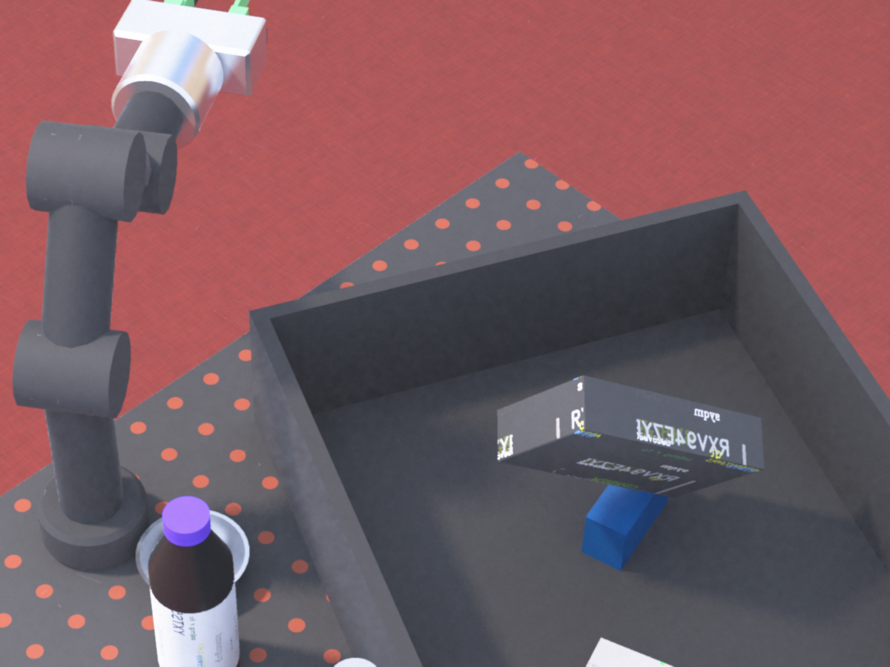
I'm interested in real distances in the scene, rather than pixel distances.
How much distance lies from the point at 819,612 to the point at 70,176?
1.992 ft

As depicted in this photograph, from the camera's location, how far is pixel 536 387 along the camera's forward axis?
1.648 meters

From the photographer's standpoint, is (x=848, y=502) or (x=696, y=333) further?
(x=696, y=333)

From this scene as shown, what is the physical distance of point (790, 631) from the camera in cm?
149.6

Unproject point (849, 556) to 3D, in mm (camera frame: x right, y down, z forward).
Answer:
(295, 162, 1544)

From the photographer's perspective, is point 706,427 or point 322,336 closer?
point 706,427

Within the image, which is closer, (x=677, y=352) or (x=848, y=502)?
(x=848, y=502)

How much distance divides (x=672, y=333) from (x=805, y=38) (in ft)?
6.182

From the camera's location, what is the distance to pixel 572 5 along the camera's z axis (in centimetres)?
350.7

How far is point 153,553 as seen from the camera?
137.4 cm

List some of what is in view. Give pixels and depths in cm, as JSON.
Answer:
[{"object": "box", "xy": [629, 438], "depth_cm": 139.7}, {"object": "block", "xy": [619, 524], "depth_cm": 150.5}]

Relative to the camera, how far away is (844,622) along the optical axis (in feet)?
4.933

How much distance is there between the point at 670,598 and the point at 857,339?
61.45 inches

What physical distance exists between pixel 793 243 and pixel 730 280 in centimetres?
148.7

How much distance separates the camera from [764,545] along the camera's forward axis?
1.549m

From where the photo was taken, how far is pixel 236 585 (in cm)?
151.3

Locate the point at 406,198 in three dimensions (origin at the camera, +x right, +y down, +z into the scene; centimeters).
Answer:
(-5.7, -20.3, 317.5)

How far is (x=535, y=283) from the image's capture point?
63.28 inches
